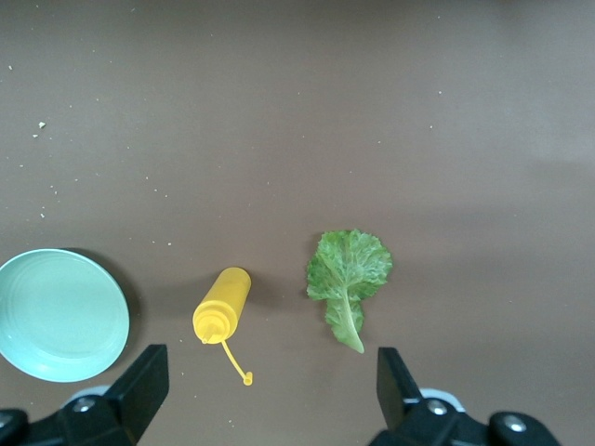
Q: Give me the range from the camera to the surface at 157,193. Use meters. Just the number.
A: 0.494
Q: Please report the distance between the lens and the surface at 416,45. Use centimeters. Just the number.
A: 46.6
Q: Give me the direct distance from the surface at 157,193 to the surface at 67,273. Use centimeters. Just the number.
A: 17.4
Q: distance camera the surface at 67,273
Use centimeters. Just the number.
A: 50.5
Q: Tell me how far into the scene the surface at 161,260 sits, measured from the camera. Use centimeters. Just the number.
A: 51.1
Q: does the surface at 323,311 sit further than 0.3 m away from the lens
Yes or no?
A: yes
